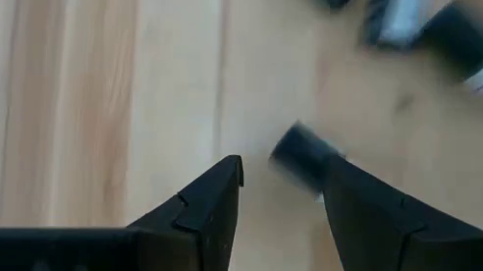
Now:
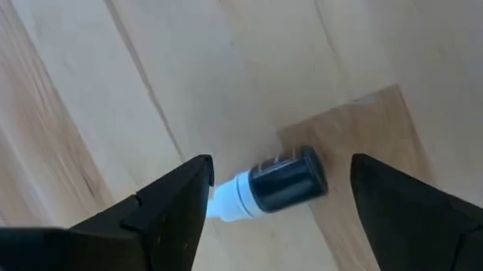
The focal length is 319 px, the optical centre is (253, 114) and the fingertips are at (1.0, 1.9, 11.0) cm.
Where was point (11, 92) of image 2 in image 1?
[88, 70]
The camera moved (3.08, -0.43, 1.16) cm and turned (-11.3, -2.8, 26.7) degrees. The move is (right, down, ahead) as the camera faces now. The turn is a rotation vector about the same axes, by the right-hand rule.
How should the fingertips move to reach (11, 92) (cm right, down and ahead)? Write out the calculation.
Match in image 1: (88, 70)
Lens distortion: small
Without the rotation = (88, 70) rotated by (11.3, 2.8, -26.7) degrees = (87, 85)
Shift in x = 87 - 11 = 76 px
Pixels from centre = 87 - 253 = -166 px
Depth = (focal length * move right - pixels from centre * move ahead) / shift = (319 * 3.08 - (-166) * 1.16) / 76 = (982.52 - (-192.56)) / 76 = 1175.08 / 76 = 15.5 cm
Right of the camera = (x - centre x) * depth / focal length = (11 - 253) * 15.5 / 319 = -11.8 cm
Down from the camera = (y - centre y) * depth / focal length = (92 - 114) * 15.5 / 319 = -1.1 cm
From the fingertips = (right, down, depth) - fingertips = (-11.8, -1.1, 15.5) - (1.0, 1.9, 11.0) = (-12.8, -3.0, 4.5) cm
Would closing now pinch that exact spot? no
